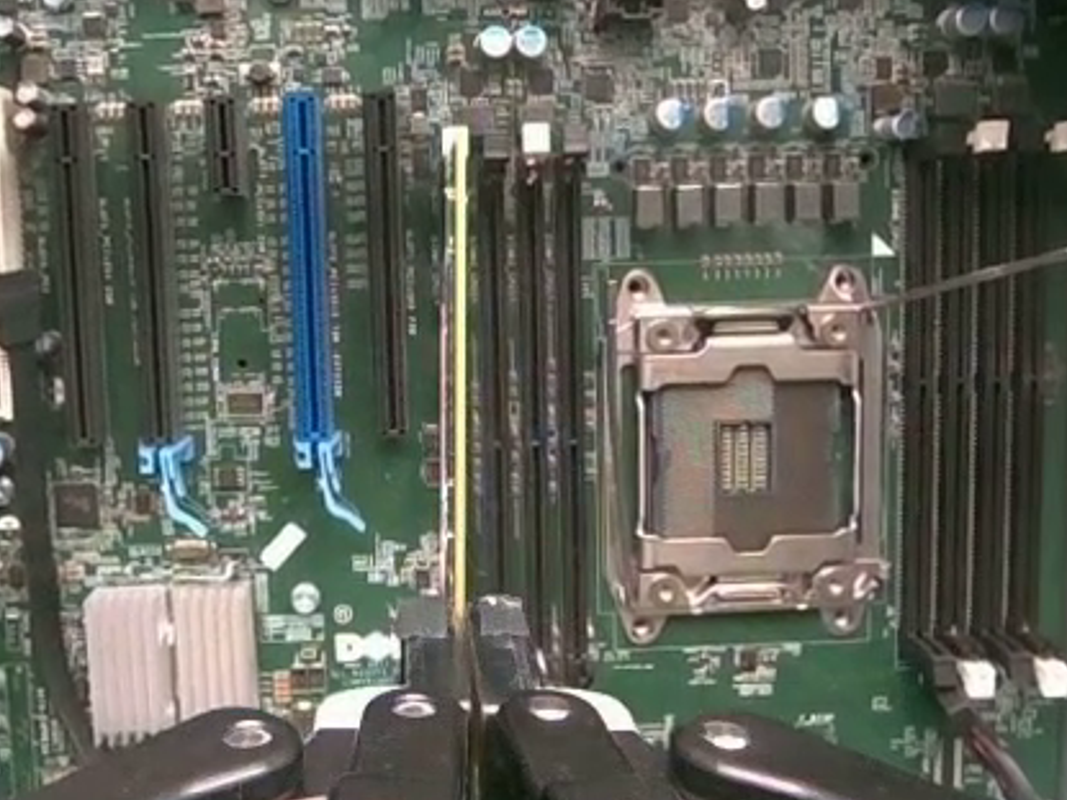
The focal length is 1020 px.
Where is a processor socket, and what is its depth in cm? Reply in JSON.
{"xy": [741, 451], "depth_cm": 27.5}
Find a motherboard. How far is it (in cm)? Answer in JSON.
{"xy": [227, 70], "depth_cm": 26.9}
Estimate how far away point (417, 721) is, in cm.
10.7
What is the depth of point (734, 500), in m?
0.276
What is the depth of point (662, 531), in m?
0.276
